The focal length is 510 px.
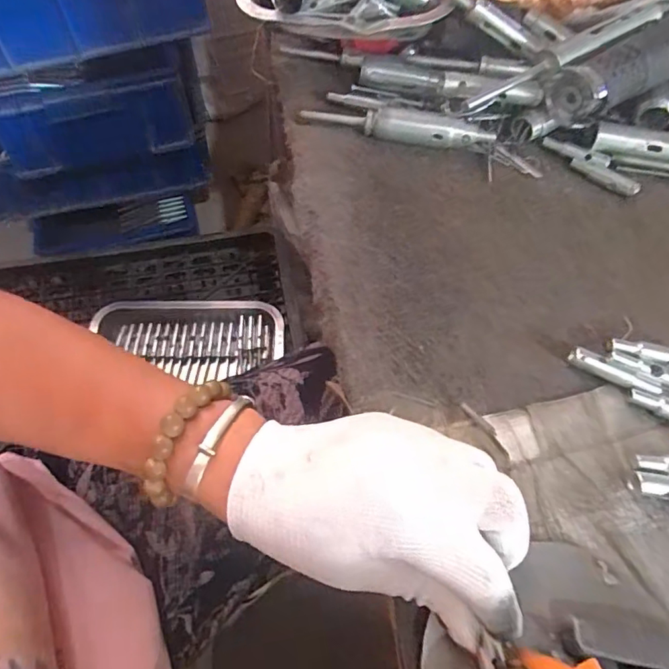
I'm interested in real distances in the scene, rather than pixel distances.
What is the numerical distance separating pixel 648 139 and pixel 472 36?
0.16 meters

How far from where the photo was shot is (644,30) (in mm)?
413

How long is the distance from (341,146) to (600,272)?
0.21 m

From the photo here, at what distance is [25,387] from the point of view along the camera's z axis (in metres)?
0.29

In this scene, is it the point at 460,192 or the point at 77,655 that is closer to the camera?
the point at 77,655

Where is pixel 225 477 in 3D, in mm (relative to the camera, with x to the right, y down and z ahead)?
(-57, 72, 261)

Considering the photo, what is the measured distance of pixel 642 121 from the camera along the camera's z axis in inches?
17.02

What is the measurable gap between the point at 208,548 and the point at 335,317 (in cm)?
22.4

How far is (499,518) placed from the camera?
0.23 metres

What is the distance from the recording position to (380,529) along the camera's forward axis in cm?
22.6

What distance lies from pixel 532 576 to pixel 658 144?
0.34 metres

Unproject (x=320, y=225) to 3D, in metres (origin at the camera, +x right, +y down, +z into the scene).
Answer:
(-0.012, -0.081, 0.370)

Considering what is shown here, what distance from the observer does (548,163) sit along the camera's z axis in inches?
16.95

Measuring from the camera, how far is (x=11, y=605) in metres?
0.26

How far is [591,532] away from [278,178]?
0.67 metres

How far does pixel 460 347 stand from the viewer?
1.115 feet

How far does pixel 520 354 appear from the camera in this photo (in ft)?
1.13

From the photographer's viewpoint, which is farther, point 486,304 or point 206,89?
point 206,89

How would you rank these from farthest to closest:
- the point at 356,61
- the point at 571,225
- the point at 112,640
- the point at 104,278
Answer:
1. the point at 104,278
2. the point at 356,61
3. the point at 571,225
4. the point at 112,640

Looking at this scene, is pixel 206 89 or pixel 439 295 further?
pixel 206 89

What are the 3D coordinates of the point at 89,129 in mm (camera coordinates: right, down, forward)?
(-372, -312, 720)

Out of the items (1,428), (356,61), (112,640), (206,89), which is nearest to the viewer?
(1,428)

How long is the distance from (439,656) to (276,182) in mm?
705
